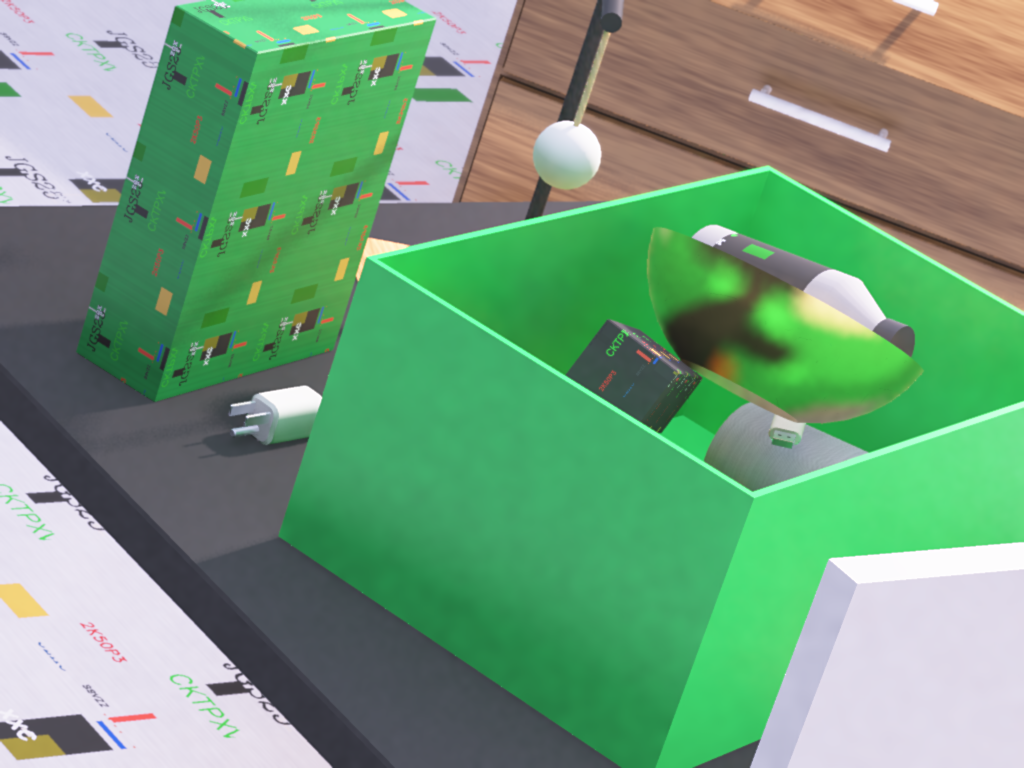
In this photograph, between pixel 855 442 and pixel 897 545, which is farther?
pixel 855 442

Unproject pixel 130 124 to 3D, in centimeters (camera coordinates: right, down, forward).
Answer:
(-39.7, -27.0, 434.0)

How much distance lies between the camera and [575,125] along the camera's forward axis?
244.2 centimetres

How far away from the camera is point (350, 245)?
2.425m

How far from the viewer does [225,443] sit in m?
2.316

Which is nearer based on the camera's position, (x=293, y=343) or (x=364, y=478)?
(x=364, y=478)

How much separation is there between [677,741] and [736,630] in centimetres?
6.5

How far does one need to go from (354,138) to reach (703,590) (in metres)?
0.427

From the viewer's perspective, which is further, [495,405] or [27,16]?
[27,16]

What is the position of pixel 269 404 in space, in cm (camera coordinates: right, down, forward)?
(-13.5, 1.1, 232.0)

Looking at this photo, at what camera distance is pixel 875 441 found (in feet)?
8.023

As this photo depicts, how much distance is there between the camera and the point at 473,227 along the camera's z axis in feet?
8.866

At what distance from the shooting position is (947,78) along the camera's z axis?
368.9 cm

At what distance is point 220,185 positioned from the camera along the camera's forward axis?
2.281 meters

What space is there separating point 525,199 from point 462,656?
5.768ft

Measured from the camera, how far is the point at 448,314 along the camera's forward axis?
2139mm

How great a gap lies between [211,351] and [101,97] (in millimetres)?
2061

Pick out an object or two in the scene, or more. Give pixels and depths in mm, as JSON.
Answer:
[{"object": "box", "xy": [252, 188], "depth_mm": 2309}]
